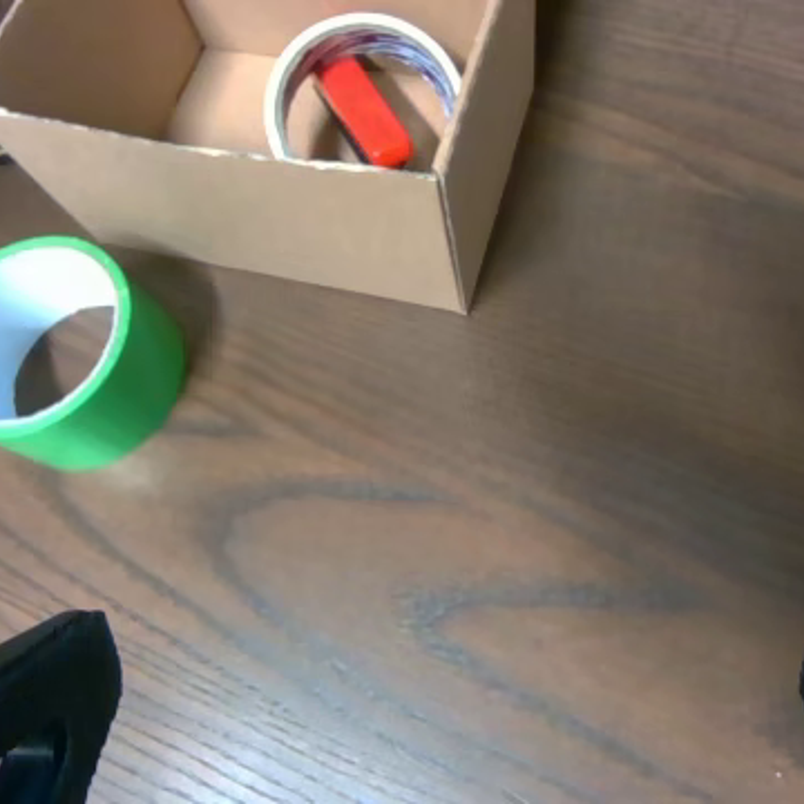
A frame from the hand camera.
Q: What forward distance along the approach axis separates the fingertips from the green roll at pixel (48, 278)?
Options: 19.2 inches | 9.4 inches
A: 9.4 inches
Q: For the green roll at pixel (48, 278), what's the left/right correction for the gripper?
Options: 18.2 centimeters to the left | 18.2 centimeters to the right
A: 18.2 centimeters to the left
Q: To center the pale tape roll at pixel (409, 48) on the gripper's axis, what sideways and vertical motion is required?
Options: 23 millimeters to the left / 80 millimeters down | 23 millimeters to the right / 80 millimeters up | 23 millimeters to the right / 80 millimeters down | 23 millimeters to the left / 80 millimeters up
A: 23 millimeters to the left / 80 millimeters up
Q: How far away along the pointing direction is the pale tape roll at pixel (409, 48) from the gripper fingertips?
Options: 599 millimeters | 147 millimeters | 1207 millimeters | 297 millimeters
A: 297 millimeters
